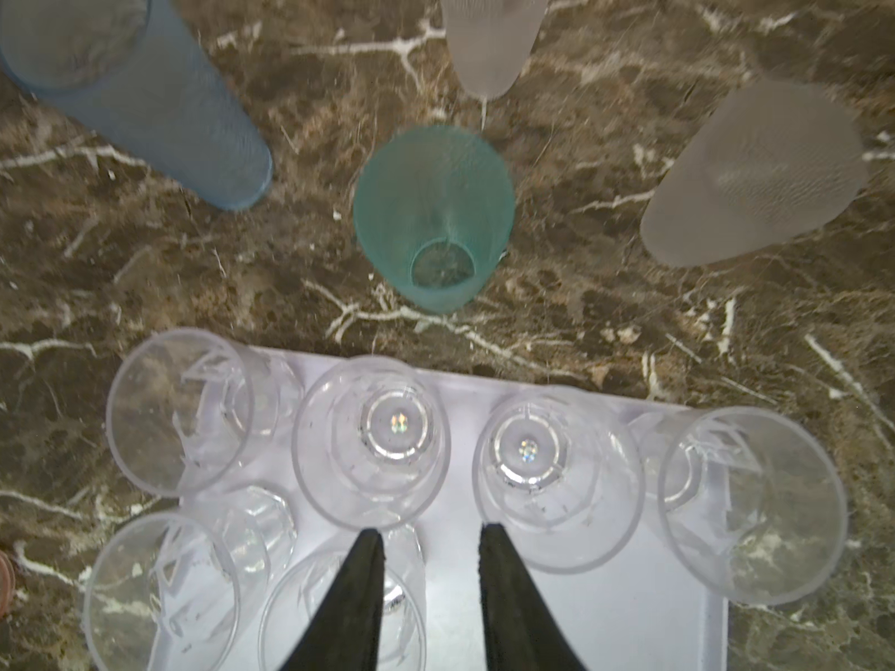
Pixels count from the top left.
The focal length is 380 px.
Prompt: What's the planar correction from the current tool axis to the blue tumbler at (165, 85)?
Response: Left 13.8 centimetres, up 10.8 centimetres.

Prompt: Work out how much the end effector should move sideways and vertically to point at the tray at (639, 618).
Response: Right 14.3 centimetres, down 18.9 centimetres.

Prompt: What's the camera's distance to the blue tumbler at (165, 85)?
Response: About 19.8 centimetres.

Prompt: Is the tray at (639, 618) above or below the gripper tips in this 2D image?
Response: Below.

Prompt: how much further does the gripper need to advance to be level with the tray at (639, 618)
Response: About 8.3 centimetres.

